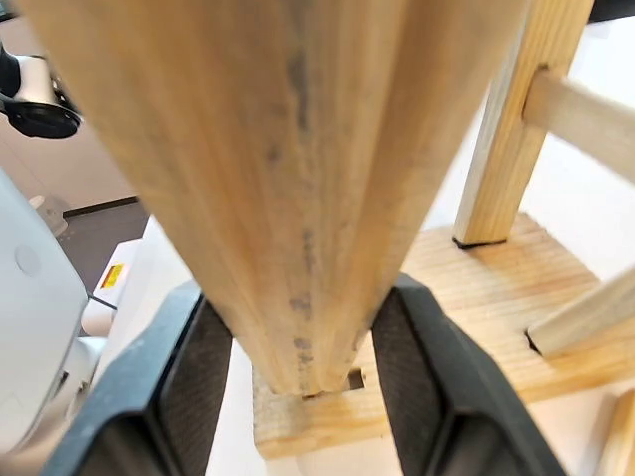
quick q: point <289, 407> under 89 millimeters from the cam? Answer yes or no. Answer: No
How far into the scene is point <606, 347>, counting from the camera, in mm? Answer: About 170 millimeters from the camera.
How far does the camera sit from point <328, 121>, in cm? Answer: About 3.9 centimeters from the camera.
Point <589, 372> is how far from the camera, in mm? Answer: Roughly 164 millimeters from the viewpoint.
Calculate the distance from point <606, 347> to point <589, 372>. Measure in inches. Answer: Somewhere around 0.8 inches.
